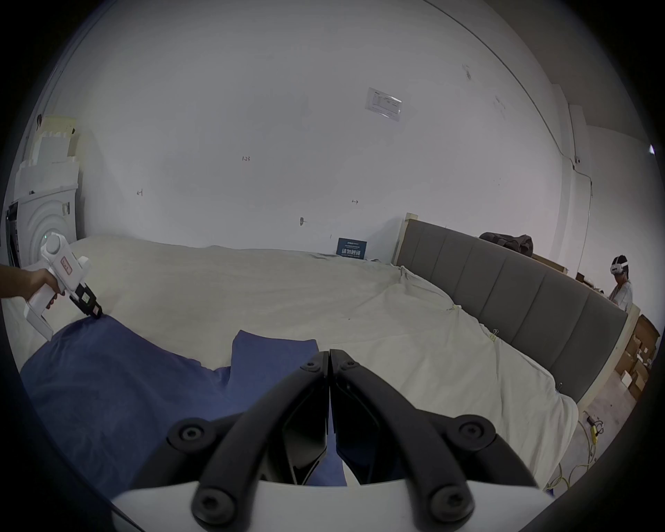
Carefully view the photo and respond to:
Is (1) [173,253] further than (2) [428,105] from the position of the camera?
No

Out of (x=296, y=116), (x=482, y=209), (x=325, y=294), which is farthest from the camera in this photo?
(x=482, y=209)

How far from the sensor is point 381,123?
919mm

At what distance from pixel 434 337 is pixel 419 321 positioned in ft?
0.25

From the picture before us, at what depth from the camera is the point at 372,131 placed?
92.6 cm

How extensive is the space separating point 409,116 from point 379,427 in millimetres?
1404

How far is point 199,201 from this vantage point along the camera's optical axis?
2.714ft

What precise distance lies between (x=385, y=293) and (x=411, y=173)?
83.3 centimetres

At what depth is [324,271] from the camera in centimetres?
82.2

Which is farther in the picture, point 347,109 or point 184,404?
point 347,109

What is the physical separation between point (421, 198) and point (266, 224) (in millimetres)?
965

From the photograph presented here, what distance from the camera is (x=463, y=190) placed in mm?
1220

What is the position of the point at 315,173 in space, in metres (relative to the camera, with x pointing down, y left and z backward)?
(-0.480, 0.088, -0.946)

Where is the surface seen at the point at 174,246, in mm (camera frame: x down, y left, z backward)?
(-102, 806, -794)

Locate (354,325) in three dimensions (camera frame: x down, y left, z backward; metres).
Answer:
(0.153, -0.058, -0.496)

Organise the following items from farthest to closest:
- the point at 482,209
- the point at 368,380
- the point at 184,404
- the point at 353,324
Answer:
1. the point at 482,209
2. the point at 353,324
3. the point at 184,404
4. the point at 368,380

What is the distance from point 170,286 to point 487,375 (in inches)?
35.34

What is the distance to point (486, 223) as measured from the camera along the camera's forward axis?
140.8 cm

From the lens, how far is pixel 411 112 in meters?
0.92

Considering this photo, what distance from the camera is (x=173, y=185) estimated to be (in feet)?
2.46

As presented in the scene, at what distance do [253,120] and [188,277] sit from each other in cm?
80.4

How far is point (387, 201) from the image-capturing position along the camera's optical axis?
3.613 feet

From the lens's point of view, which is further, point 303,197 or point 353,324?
point 303,197
